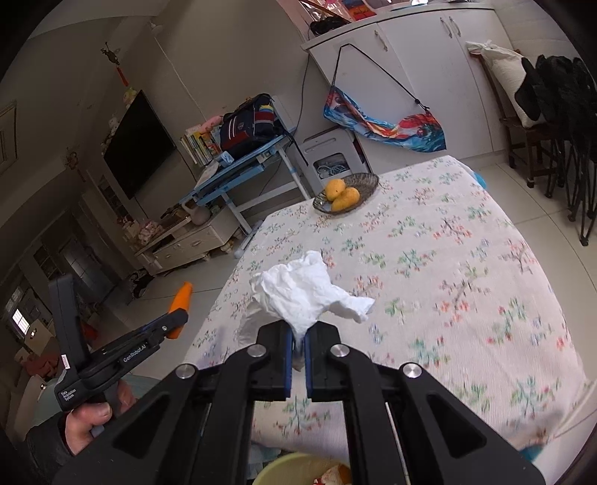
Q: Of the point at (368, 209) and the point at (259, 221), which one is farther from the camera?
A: The point at (259, 221).
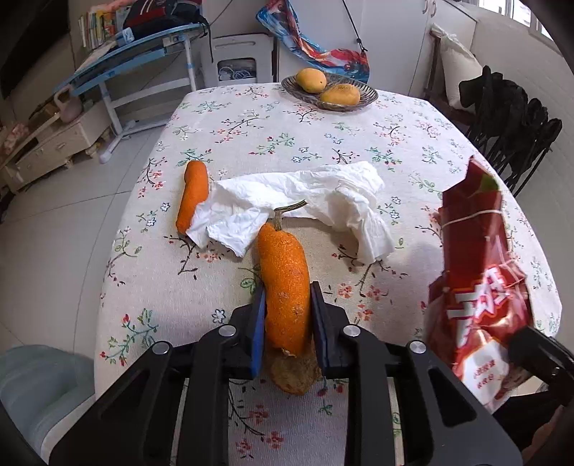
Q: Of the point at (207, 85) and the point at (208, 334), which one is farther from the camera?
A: The point at (207, 85).
